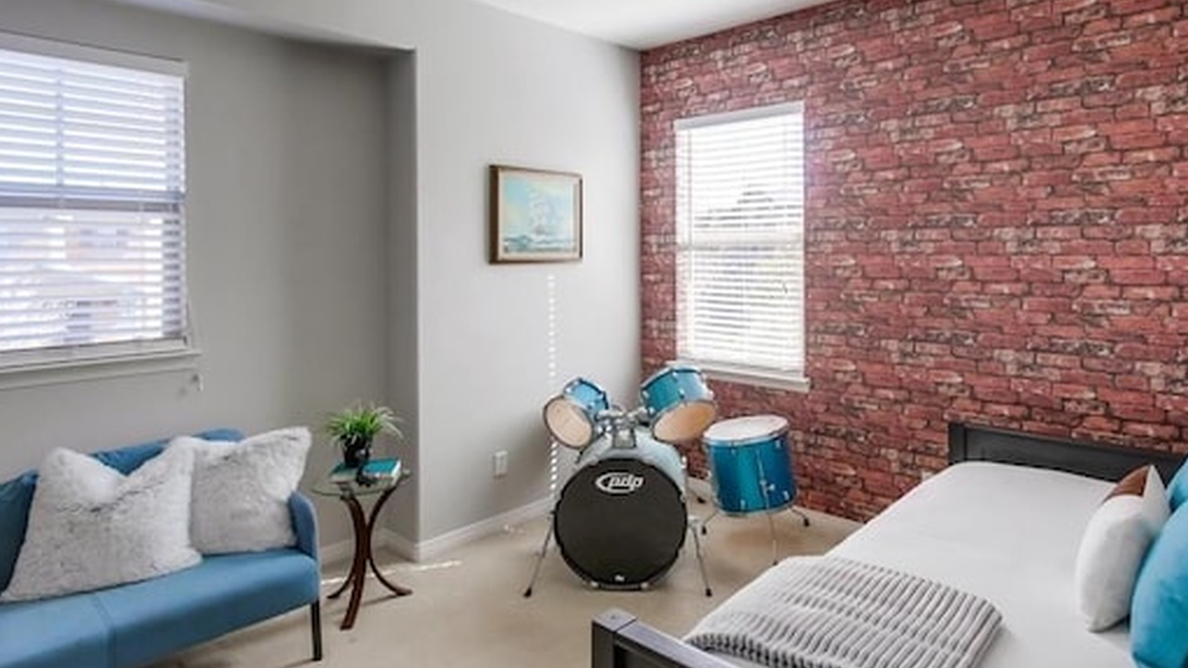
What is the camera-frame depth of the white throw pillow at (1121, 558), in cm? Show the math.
Opposite edges: (1153, 466), (1086, 628)
Actual span across the line of sight ≈ 41.9 cm
Span in the image = sqrt((1153 - 1086)^2 + (628 - 466)^2) = 175 px
Focal length ≈ 700 px
Distance from the camera = focal length * actual span / span in the image = 700 * 41.9 / 175 = 167.6 cm
